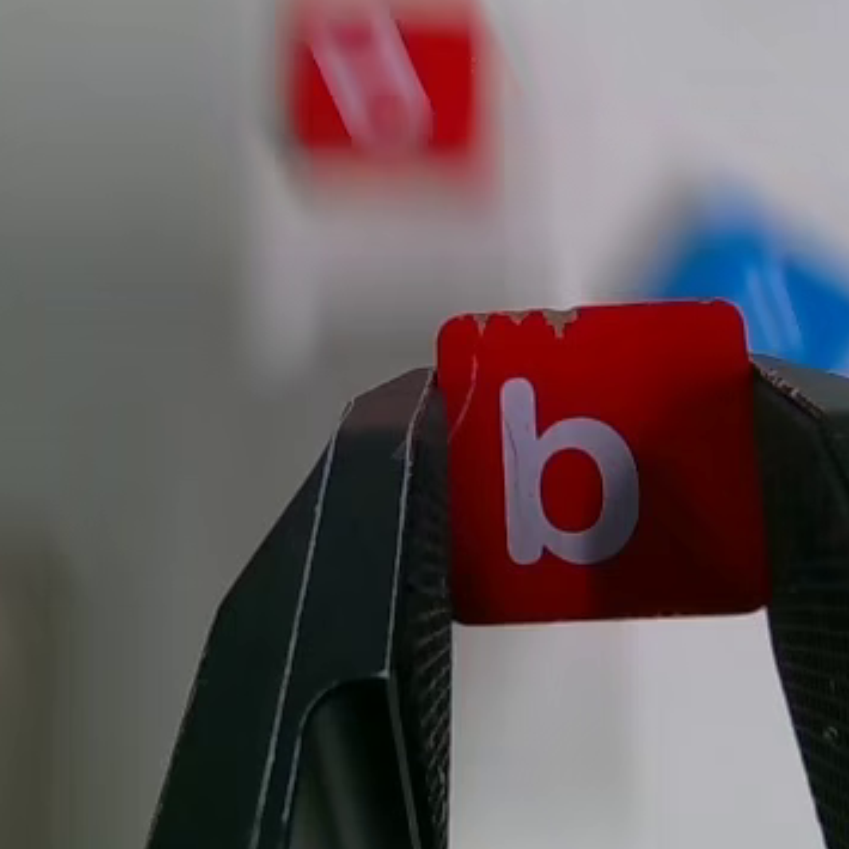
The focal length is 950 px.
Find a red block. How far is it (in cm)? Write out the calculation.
Position in the image: (603, 472)
Edges: (592, 307), (612, 617)
Size in the image = sqrt((612 - 592)**2 + (617 - 307)**2) = 311 px
True size ~ 3.1 cm
Distance = focal length * true size / size in the image = 950 * 3.1 / 311 = 9.5 cm
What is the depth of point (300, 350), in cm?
16.1
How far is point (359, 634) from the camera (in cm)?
6.3
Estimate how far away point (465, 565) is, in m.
0.09
